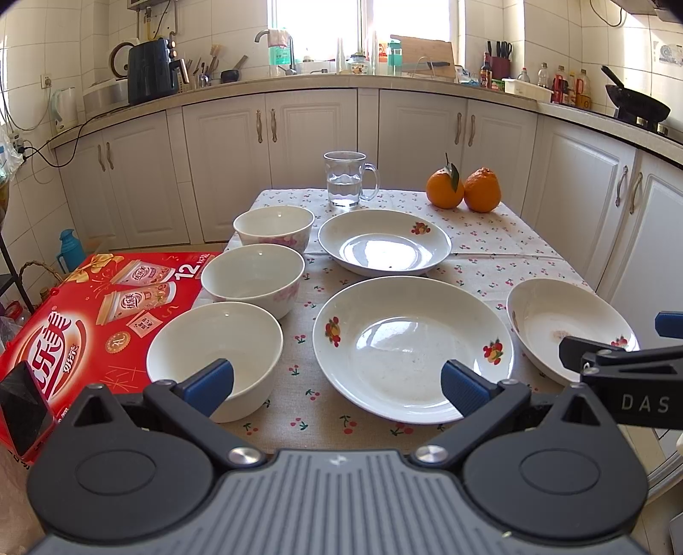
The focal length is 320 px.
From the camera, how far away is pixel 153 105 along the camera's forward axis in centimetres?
103.5

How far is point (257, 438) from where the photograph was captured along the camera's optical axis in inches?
8.54

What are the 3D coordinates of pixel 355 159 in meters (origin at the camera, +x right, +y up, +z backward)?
(0.034, 0.250, -0.587)

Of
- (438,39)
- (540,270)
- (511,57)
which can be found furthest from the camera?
(438,39)

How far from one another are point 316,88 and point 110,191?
1135 millimetres

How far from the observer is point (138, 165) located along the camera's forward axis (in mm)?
1213

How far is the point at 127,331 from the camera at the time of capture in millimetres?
351

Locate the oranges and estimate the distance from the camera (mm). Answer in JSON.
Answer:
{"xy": [458, 188], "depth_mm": 571}

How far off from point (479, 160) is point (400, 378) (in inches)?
51.81

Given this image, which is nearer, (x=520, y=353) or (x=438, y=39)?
(x=520, y=353)

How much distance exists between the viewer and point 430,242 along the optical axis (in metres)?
0.451

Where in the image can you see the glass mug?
(348, 179)

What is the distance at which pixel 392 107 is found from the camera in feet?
3.720

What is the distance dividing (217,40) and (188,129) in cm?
68.4

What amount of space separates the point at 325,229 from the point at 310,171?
946mm

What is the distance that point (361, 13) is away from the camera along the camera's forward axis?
129.6 cm

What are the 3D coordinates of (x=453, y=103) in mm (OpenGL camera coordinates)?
(480, 767, -1105)

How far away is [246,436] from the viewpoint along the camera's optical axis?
21.7 cm

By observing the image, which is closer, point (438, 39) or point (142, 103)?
point (142, 103)
